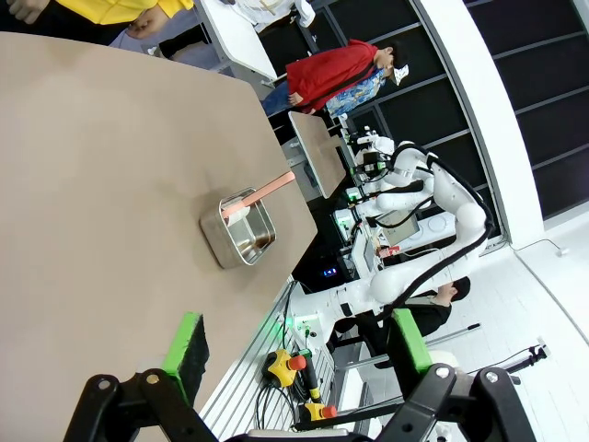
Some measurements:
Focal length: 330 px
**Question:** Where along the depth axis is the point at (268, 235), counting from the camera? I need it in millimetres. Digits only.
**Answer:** 719

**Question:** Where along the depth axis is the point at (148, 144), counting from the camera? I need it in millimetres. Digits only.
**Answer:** 513

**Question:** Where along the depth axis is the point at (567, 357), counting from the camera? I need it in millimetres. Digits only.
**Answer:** 2105

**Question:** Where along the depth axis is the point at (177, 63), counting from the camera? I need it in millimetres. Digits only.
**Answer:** 685

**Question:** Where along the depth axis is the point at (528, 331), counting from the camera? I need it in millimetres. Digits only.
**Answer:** 2698

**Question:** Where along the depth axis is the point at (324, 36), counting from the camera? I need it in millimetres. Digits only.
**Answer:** 3971

